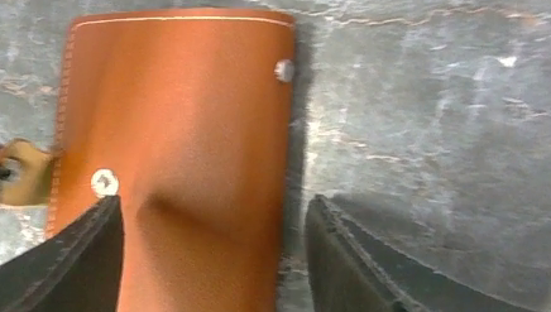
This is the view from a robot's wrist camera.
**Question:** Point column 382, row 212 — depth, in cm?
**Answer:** 15.0 centimeters

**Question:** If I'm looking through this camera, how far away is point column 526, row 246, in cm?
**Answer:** 13.7 centimeters

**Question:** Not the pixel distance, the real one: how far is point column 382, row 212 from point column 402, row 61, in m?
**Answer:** 0.041 meters

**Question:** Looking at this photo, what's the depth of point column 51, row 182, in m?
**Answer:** 0.166 meters

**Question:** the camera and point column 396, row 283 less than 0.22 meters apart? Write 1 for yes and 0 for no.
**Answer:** 1

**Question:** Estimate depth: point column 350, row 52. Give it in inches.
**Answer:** 6.1 inches

